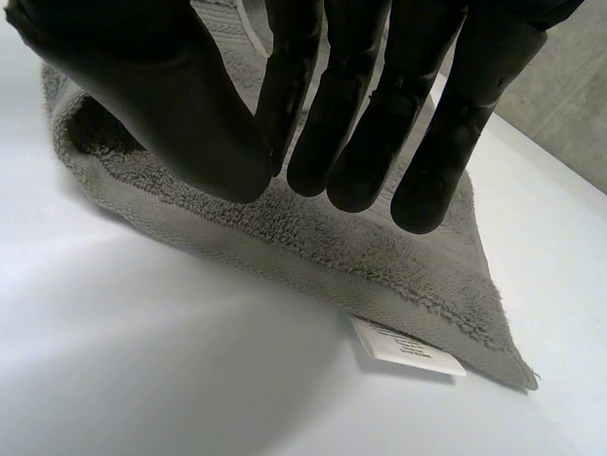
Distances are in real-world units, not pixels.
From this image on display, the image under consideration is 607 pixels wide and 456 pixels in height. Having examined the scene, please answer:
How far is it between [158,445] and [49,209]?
88 millimetres

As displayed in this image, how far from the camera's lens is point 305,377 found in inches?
5.14

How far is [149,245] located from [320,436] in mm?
87

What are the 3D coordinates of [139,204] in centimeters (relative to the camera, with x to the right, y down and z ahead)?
(-6.3, -0.9, 14.7)

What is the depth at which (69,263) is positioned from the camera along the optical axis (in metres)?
0.124

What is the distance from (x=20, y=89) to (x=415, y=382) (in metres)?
0.211

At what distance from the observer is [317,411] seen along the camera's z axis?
4.89 inches

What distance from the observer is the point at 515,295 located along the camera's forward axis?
0.251 metres

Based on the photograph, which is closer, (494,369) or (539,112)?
(494,369)

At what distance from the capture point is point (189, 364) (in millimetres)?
117

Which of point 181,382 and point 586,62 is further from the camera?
point 586,62

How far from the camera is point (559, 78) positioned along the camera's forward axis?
595 mm

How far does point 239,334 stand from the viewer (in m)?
0.131

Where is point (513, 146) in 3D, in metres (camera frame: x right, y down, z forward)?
(0.299, -0.115, 0.544)

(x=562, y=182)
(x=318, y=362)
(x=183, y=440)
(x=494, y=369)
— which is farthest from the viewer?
(x=562, y=182)

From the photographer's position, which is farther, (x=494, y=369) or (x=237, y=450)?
(x=494, y=369)

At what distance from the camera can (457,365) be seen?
164 millimetres

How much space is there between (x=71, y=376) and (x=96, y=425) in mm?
15

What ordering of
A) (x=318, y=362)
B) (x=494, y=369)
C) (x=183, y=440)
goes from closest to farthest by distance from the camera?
1. (x=183, y=440)
2. (x=318, y=362)
3. (x=494, y=369)

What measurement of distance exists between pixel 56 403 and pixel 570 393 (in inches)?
8.77

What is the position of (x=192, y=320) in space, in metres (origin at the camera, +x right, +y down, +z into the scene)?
(-0.037, 0.031, 0.127)

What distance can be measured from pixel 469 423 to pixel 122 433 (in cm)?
12.2

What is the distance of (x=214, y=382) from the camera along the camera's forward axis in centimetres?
11.7
